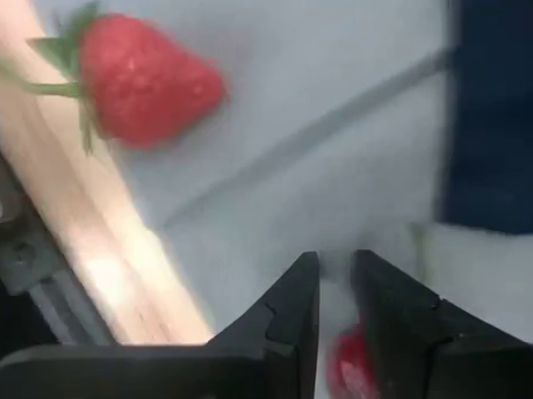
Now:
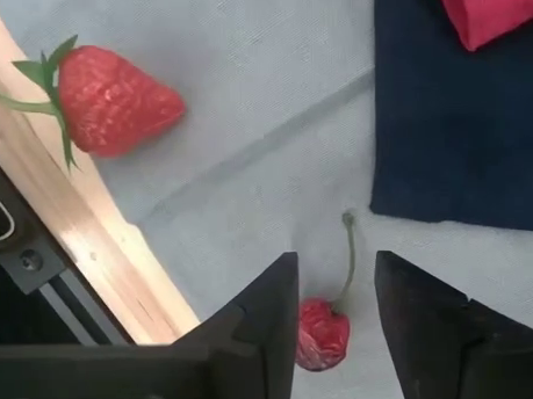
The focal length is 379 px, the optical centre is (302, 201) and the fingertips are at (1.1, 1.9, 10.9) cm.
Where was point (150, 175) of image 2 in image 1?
[180, 172]
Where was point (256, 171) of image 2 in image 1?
[302, 167]
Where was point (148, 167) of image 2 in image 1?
[176, 161]
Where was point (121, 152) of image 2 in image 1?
[146, 141]
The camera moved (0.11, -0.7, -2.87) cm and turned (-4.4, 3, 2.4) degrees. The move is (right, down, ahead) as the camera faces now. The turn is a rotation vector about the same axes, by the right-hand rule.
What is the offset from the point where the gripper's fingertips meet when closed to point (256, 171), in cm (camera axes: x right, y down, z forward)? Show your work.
Same point in image 1: (302, 167)
Lens distortion: small
Corrected for the turn = (302, 167) rotated by (4.4, -3, -2.4) degrees = (280, 138)
Parallax in y = 138 - 171 = -33 px
Pixels from centre = 138 - 201 = -63 px
Depth = (focal length * move down - pixels from centre * move ahead) / parallax = (379 * (-0.7) - (-63) * (-2.87)) / (-33) = (-265.3 - 180.81) / (-33) = -446.11 / (-33) = 13.5 cm
Right of the camera = (x - centre x) * depth / focal length = (256 - 302) * 13.5 / 379 = -1.6 cm
Down from the camera = (y - centre y) * depth / focal length = (171 - 201) * 13.5 / 379 = -1.1 cm
From the fingertips = (right, down, depth) - fingertips = (-1.6, -1.1, 13.5) - (1.1, 1.9, 10.9) = (-2.7, -3.0, 2.6) cm
If I closed now, would that point be between the fingertips? no
